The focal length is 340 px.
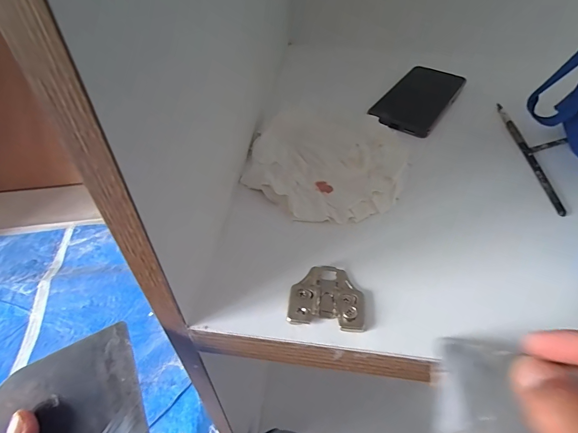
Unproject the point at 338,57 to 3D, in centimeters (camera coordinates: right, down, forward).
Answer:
(9.8, -31.5, 67.2)

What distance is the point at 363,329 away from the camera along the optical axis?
0.759ft

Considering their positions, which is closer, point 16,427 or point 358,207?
point 16,427

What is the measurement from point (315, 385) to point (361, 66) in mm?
718

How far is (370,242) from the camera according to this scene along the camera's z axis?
29.1 cm

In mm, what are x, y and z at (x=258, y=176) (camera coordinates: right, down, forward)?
(-30, -40, 333)

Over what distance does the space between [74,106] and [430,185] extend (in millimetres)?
306

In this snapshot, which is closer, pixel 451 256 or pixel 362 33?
pixel 451 256

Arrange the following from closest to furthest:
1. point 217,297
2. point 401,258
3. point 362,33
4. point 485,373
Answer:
point 485,373
point 217,297
point 401,258
point 362,33

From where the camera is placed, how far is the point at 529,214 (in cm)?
31.5

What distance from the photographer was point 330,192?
0.321m

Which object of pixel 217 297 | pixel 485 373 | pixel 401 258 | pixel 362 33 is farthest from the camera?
pixel 362 33

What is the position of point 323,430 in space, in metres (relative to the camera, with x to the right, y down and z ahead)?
(0.076, 0.471, 0.744)

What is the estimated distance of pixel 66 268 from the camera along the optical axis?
102.9 cm

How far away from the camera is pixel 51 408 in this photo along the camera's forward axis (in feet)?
0.720

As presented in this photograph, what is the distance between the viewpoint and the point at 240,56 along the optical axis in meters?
0.524

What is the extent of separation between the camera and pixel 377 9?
67.5 cm

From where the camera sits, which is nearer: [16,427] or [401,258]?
[16,427]

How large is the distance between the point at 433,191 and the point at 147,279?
0.268 meters

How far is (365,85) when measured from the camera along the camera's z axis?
2.367 feet

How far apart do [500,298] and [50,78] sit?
1.030ft

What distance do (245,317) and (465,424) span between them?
14.5 centimetres

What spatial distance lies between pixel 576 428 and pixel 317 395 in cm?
71.0
